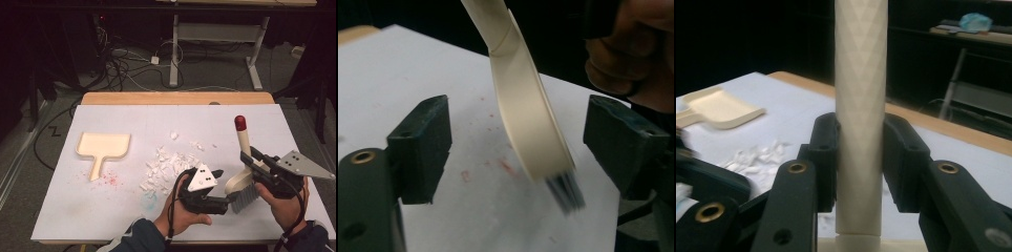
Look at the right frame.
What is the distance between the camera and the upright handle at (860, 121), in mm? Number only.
91
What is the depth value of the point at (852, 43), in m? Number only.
0.089
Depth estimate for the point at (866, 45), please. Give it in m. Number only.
0.089
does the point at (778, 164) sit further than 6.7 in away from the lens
yes
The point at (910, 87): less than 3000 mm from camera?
yes
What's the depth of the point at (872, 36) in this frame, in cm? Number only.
8.9
